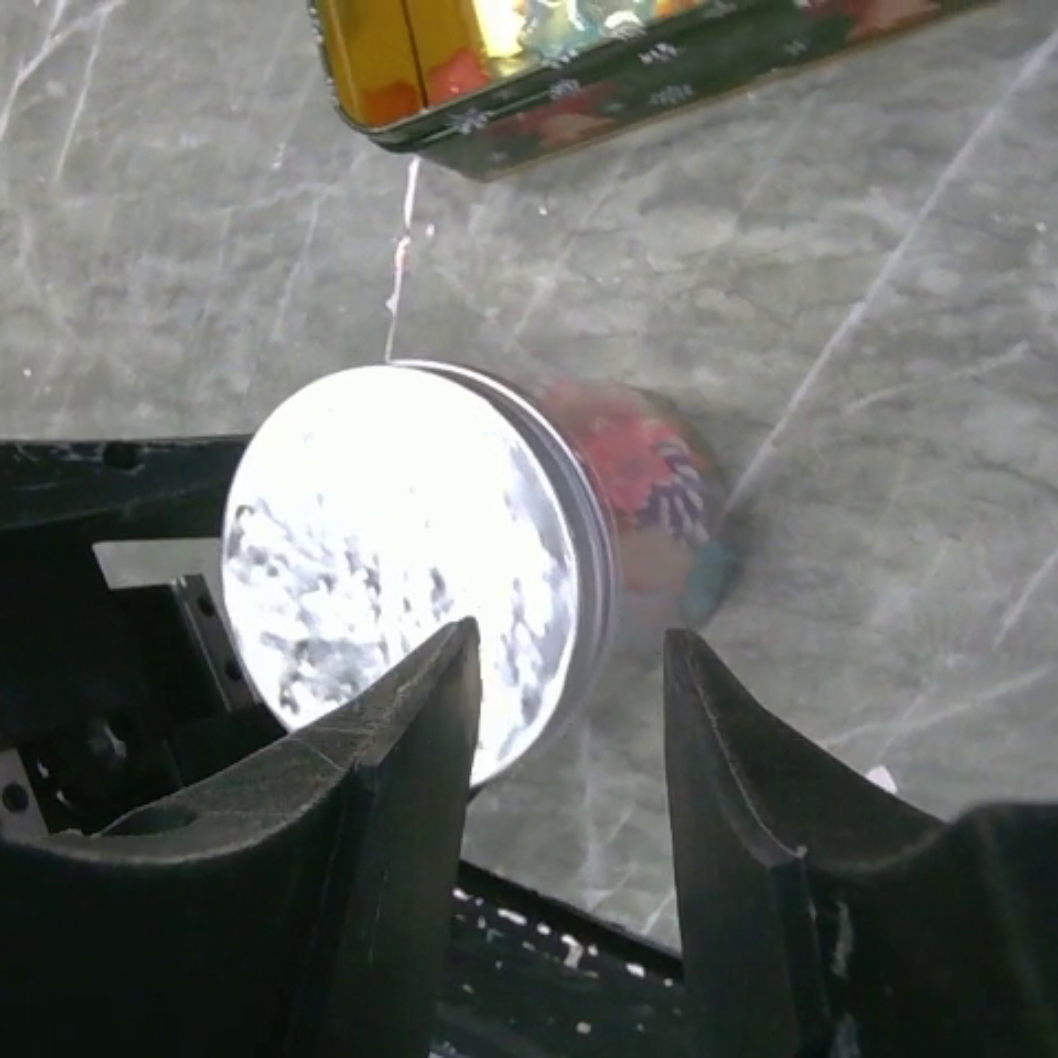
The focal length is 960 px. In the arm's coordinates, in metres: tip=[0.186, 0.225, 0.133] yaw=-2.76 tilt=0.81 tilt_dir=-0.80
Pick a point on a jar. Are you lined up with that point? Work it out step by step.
Jar: pixel (452, 494)
Going straight down, the gripper lands at: (624, 611)
Offset right in the image ≈ -0.030 m
Offset up in the image ≈ 0.020 m
Image right, in the arm's axes = (cos(yaw), sin(yaw)) = (cos(-2.76), sin(-2.76)) = (-0.928, -0.372)
Image up, in the arm's axes = (-sin(yaw), cos(yaw)) = (0.372, -0.928)
Move = offset right × image right + offset up × image up = -0.030 × (-0.928, -0.372) + 0.020 × (0.372, -0.928) = (0.035, -0.007) m
Goal = tip + move = (0.186, 0.225) + (0.035, -0.007) = (0.221, 0.218) m
Length of the move = √(0.035² + (-0.007)²) = 0.036 m
Lined up (within 0.02 m)? 0.036 ≥ 0.02, so no
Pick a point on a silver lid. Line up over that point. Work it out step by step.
Silver lid: pixel (395, 523)
Going straight down, the gripper lands at: (624, 611)
Offset right in the image ≈ -0.043 m
Offset up in the image ≈ 0.015 m
Image right, in the arm's axes = (cos(yaw), sin(yaw)) = (cos(-2.76), sin(-2.76)) = (-0.928, -0.372)
Image up, in the arm's axes = (-sin(yaw), cos(yaw)) = (0.372, -0.928)
Move = offset right × image right + offset up × image up = -0.043 × (-0.928, -0.372) + 0.015 × (0.372, -0.928) = (0.045, 0.002) m
Goal = tip + move = (0.186, 0.225) + (0.045, 0.002) = (0.231, 0.227) m
Length of the move = √(0.045² + 0.002²) = 0.045 m
Lined up to begin with (within 0.02 m)? 0.045 ≥ 0.02, so no
